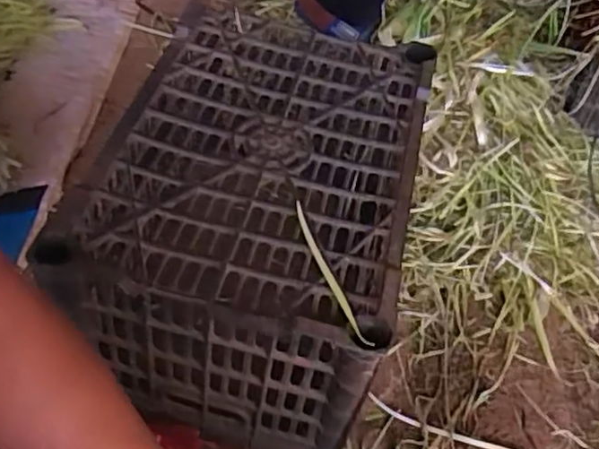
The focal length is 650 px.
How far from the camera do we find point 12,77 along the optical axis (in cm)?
112.2

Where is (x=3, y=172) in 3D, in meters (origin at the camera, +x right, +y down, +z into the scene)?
(-0.422, -0.074, 0.933)

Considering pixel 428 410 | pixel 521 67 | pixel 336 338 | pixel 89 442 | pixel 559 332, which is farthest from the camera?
pixel 521 67

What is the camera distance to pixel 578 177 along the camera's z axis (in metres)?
1.047

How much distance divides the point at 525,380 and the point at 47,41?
973mm

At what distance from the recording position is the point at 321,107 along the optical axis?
0.785m

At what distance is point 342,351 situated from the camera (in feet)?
1.874

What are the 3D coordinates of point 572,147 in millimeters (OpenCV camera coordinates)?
(447, -126, 1064)

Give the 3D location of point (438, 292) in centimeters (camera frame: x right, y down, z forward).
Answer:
(20.1, 9.9, 94.3)

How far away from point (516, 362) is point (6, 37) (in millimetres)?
976

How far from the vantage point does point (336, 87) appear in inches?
31.84

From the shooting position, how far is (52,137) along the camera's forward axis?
105.9 centimetres

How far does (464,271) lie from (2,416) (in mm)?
726

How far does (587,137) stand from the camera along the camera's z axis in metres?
1.077

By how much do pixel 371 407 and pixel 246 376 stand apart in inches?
9.32

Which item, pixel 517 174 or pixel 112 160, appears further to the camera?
pixel 517 174

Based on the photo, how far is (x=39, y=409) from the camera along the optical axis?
13.62 inches

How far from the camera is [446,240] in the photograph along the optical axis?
96.8 cm

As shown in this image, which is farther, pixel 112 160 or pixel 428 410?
pixel 428 410

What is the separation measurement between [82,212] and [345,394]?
0.306 meters

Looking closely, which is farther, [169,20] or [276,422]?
[169,20]

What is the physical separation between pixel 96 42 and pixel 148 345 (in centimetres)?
74.6

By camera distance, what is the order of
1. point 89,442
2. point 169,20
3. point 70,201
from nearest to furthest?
point 89,442 < point 70,201 < point 169,20
